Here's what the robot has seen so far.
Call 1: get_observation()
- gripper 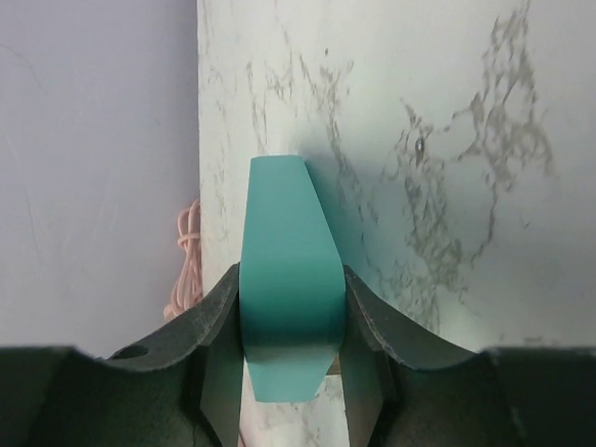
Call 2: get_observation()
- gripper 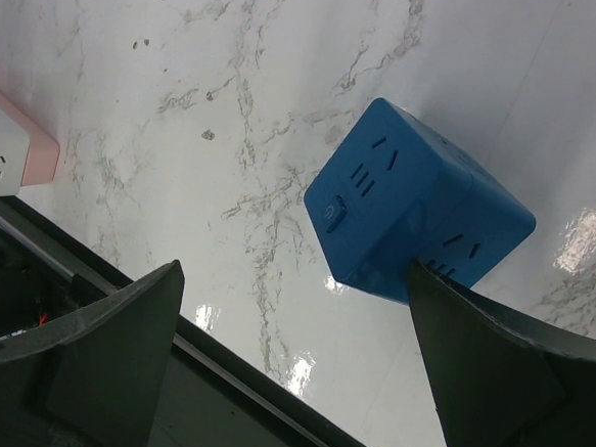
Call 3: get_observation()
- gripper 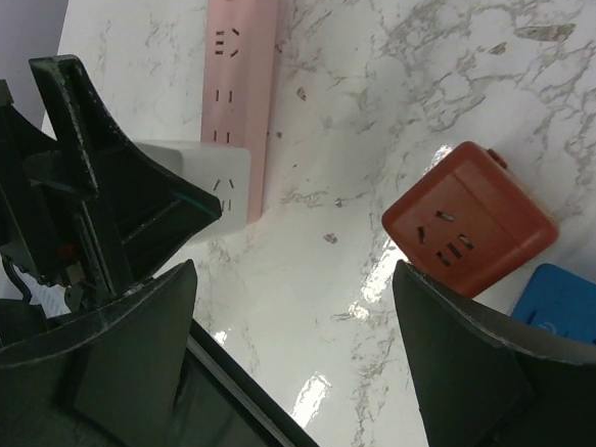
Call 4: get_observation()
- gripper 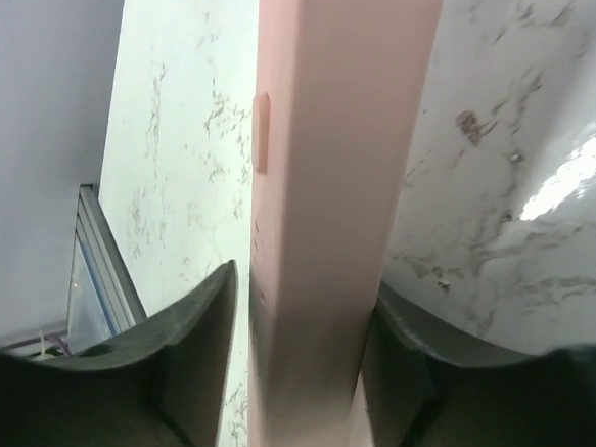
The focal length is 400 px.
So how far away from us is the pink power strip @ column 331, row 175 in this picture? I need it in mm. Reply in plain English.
Depth: 81 millimetres.
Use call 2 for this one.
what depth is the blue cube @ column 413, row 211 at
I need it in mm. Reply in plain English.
130 millimetres.
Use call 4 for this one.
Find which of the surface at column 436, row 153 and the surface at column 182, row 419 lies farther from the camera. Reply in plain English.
I'd go with the surface at column 436, row 153.
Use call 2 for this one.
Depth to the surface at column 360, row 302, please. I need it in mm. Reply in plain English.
About 234 millimetres.
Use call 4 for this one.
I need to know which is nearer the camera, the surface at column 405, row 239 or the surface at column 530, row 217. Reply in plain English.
the surface at column 530, row 217
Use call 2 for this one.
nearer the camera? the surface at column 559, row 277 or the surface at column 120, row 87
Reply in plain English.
Pretty sure it's the surface at column 559, row 277.
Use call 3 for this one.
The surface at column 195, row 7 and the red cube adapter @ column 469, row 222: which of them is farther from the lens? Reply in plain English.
The surface at column 195, row 7, by depth.
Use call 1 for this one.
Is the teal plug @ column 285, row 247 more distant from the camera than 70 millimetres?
yes
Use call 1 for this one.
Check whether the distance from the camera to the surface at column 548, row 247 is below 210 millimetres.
yes
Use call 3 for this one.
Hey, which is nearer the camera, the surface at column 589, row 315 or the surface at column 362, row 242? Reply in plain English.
The surface at column 589, row 315 is in front.
